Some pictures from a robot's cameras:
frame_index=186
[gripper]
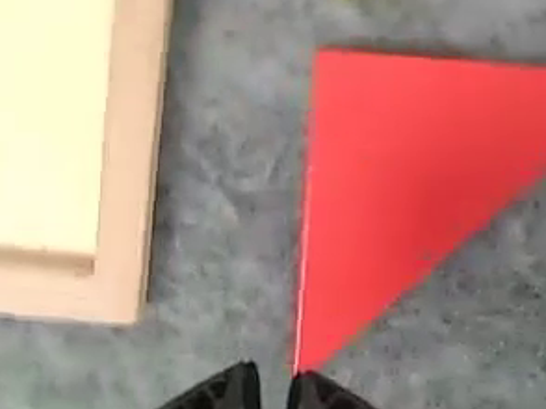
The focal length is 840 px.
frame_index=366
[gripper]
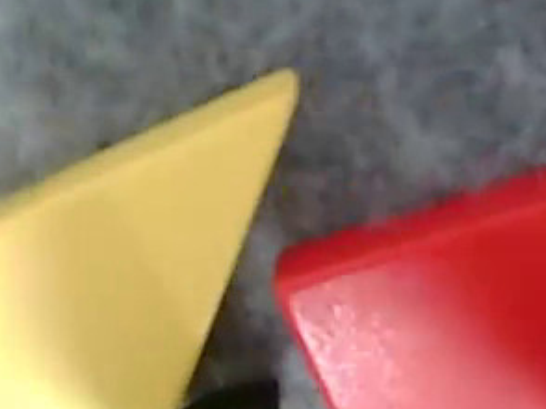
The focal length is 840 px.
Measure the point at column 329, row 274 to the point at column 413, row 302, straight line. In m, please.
0.010 meters
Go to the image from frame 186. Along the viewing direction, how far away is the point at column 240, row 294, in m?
0.186 meters
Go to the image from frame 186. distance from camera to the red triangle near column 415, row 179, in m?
0.176 meters
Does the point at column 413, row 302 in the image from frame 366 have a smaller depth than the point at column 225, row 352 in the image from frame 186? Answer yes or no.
Yes
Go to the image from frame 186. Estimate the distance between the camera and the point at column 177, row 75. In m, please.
0.180 meters
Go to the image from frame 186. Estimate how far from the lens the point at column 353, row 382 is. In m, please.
0.189 meters
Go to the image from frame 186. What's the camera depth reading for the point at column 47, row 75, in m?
0.178 meters
